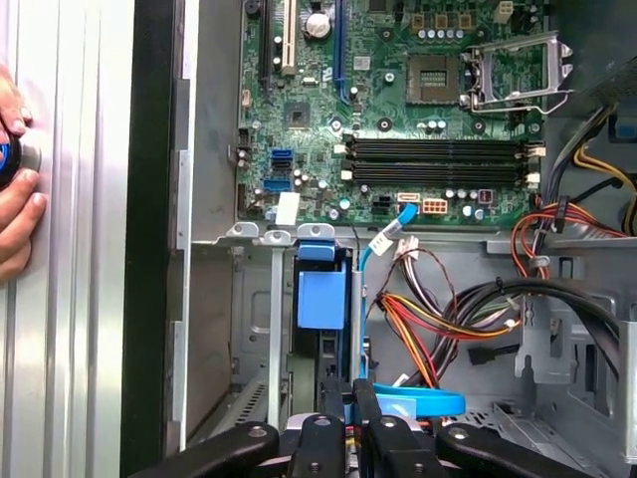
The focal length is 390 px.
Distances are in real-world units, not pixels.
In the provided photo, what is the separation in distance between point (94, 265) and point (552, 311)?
37.6 cm

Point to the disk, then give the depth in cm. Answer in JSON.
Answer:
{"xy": [324, 304], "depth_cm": 18.0}

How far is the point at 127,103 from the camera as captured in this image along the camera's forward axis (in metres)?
0.354

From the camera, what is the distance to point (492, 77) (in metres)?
0.315

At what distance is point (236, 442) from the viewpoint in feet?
0.331

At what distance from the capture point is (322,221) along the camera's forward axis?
1.058 feet

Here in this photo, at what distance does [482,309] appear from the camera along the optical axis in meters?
0.308

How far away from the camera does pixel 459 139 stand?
1.022ft

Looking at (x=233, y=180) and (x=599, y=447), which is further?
(x=233, y=180)

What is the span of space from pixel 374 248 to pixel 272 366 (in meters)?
0.118

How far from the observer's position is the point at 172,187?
0.173 metres

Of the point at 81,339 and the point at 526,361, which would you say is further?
the point at 81,339

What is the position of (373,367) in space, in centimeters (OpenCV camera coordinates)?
(4.6, 10.3, 32.8)

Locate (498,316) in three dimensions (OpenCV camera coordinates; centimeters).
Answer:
(13.9, 5.6, 30.3)

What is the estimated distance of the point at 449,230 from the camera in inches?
12.75

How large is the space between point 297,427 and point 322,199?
225 mm

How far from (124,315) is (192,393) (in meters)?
0.084

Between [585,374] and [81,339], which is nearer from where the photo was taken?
[585,374]
